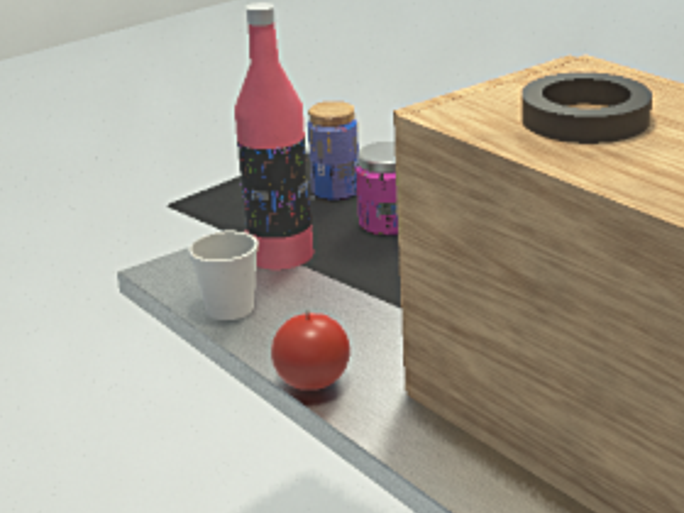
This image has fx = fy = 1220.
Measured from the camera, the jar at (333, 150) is 1.56 m away.
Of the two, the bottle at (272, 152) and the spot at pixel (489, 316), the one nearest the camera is the spot at pixel (489, 316).
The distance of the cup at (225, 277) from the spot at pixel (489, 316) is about 0.36 m.
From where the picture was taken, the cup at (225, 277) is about 1.31 m away.
